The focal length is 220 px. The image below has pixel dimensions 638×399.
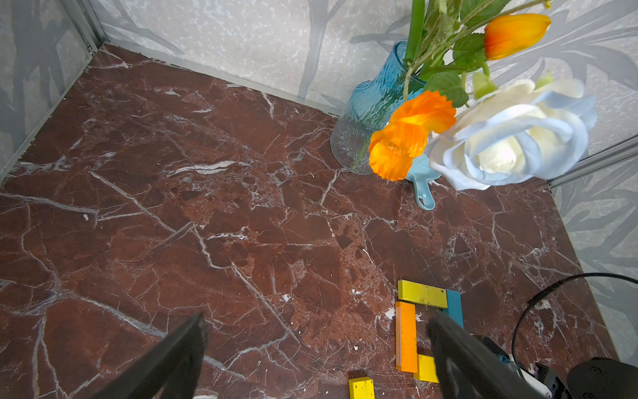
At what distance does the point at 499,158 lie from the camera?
0.146 meters

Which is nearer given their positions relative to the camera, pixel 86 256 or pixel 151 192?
pixel 86 256

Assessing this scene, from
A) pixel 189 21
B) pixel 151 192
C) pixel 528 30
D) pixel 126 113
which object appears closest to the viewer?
pixel 528 30

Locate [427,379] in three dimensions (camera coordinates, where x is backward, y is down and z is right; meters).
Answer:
(-0.326, 0.248, 0.160)

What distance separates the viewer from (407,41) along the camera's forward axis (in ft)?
1.022

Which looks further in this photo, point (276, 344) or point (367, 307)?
point (367, 307)

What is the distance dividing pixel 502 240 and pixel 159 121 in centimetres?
73.0

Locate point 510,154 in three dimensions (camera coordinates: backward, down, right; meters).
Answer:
(-0.143, -0.027, 0.124)

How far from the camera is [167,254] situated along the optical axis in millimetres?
300

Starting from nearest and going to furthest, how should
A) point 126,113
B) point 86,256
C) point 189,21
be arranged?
point 86,256 → point 126,113 → point 189,21

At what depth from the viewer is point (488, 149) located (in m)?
0.146

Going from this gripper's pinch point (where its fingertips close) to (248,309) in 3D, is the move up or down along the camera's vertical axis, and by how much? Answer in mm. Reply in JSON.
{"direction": "down", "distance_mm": 91}

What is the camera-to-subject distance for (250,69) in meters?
0.462

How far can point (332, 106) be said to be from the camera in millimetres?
523

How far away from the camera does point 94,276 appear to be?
26.9cm

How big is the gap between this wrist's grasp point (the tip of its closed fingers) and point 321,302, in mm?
261

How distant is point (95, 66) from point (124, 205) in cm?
24.6

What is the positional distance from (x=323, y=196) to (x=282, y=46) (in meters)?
0.275

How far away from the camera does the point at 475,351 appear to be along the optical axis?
0.069 meters

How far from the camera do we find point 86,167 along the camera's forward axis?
310 millimetres

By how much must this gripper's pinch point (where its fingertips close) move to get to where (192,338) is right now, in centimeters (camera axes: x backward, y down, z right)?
(1.0, 0.0, -4.8)

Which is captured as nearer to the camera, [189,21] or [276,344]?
[276,344]

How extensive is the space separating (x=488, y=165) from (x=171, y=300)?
0.359 m

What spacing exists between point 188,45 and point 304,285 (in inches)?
18.43

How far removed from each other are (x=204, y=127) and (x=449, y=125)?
1.235 feet

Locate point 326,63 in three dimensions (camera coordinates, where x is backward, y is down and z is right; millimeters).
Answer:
(-443, -251, 17)

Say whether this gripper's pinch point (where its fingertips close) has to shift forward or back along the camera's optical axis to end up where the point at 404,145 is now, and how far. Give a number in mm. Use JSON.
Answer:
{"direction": "forward", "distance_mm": 57}
